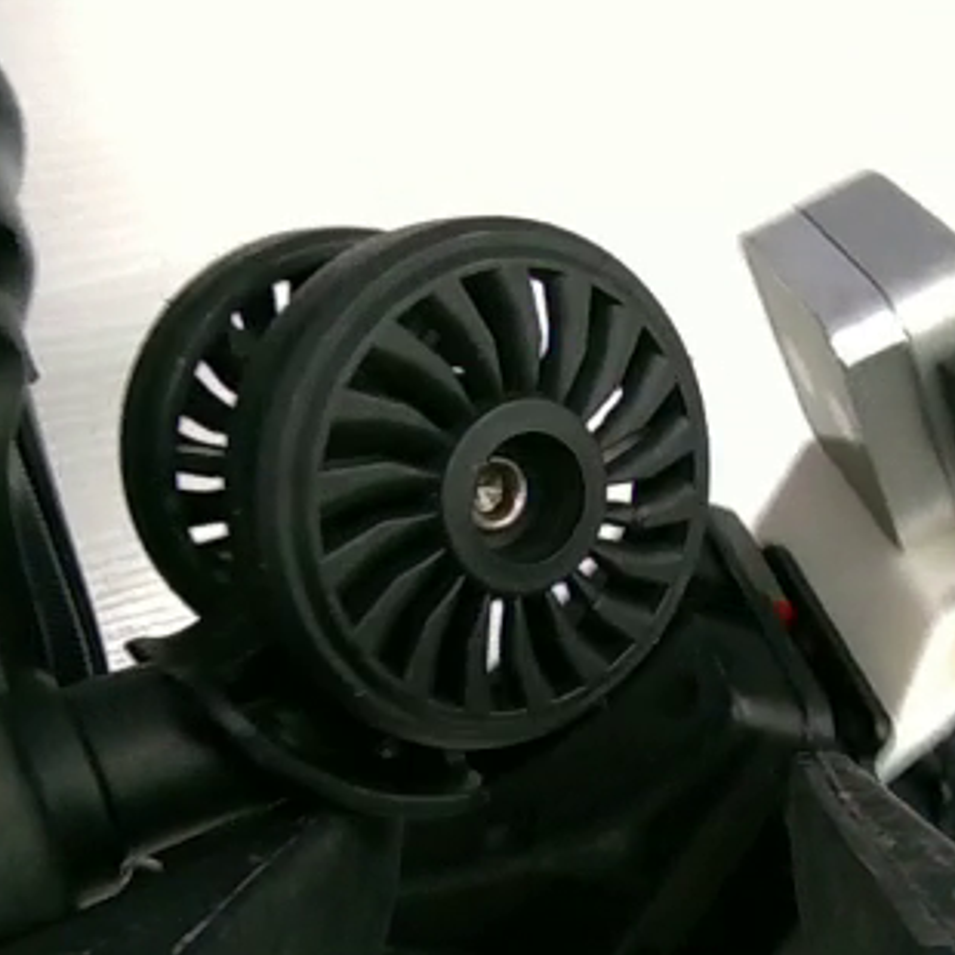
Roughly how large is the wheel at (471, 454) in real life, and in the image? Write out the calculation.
Real size: about 5.7 cm
Edges: (471, 223), (471, 750)
Apparent size = 750 - 223 = 527 px
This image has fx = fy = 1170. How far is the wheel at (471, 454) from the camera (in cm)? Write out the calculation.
Depth = focal length * real size / apparent size = 1170 * 5.7 / 527 = 12.7 cm
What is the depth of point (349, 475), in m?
0.119
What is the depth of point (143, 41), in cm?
32.2
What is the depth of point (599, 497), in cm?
13.6
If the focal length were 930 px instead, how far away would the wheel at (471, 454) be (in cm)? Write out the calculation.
Depth = focal length * real size / apparent size = 930 * 5.7 / 527 = 10.1 cm
